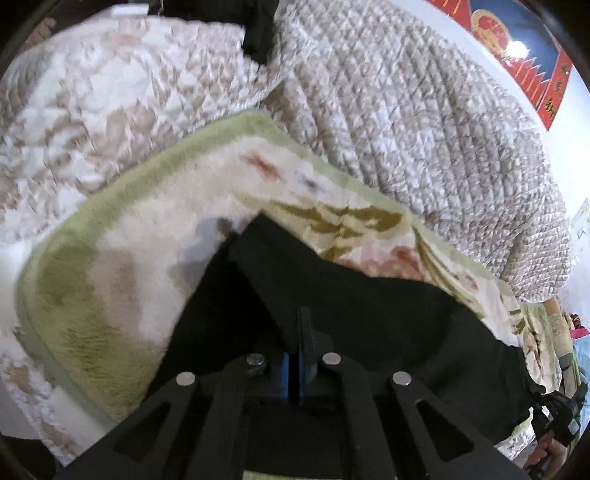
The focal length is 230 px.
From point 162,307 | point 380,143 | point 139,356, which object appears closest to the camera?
point 139,356

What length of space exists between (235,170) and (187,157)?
56 millimetres

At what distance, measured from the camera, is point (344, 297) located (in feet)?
0.565

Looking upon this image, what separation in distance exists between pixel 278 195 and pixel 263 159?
3.00 inches

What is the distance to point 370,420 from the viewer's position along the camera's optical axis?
0.046 m

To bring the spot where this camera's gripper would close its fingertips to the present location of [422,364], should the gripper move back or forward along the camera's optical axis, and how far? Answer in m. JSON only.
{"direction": "forward", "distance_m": 0.026}

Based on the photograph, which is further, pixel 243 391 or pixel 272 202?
pixel 272 202

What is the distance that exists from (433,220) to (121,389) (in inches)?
23.99

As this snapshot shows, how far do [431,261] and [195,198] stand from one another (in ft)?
1.265

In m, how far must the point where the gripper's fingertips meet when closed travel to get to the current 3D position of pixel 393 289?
0.131

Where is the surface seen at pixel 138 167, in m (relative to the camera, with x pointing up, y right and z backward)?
(0.081, -0.144, -0.166)

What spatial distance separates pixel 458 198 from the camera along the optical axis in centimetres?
42.7

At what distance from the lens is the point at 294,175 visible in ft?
1.022

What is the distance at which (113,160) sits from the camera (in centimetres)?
14.4

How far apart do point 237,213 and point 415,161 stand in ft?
1.397

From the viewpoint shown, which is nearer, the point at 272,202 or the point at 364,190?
the point at 272,202

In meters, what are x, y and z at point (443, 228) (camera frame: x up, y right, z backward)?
(0.064, 0.386, -0.480)

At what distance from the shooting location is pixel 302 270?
170mm

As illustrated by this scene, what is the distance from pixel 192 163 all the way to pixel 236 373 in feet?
0.682

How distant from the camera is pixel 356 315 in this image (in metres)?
0.165

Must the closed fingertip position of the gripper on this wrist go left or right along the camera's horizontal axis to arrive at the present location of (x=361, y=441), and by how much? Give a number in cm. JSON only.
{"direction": "right", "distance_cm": 1.8}

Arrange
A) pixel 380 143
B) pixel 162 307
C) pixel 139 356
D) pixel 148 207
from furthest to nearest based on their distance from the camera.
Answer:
1. pixel 380 143
2. pixel 148 207
3. pixel 162 307
4. pixel 139 356

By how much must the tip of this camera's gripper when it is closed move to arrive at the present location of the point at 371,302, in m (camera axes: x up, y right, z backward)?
(-0.008, 0.069, -0.053)

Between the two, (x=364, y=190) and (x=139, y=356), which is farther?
(x=364, y=190)

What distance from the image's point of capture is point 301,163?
13.91 inches

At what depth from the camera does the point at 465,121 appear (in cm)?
33.1

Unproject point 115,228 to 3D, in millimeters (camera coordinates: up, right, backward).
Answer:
(18, -128, -127)
